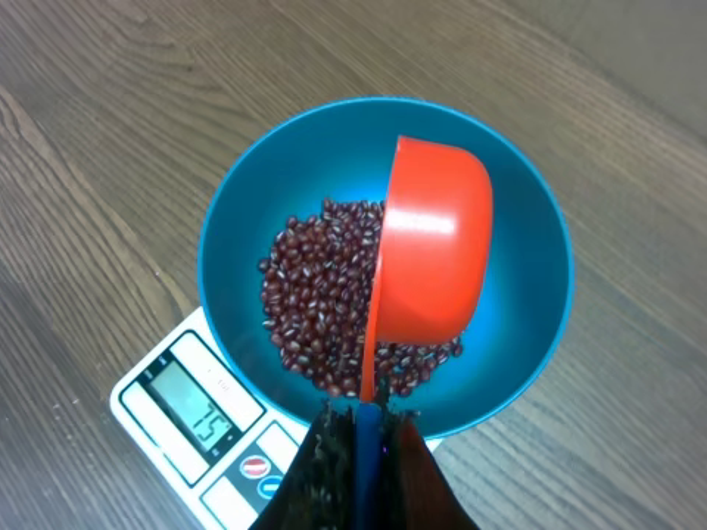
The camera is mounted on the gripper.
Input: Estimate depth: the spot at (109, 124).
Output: around 36.8 centimetres
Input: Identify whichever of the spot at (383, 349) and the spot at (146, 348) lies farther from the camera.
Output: the spot at (146, 348)
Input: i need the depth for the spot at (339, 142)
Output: around 26.2 centimetres
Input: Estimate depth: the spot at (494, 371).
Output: around 23.3 centimetres
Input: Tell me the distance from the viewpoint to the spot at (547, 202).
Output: around 22.1 centimetres
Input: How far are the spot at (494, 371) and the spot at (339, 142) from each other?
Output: around 14.5 centimetres
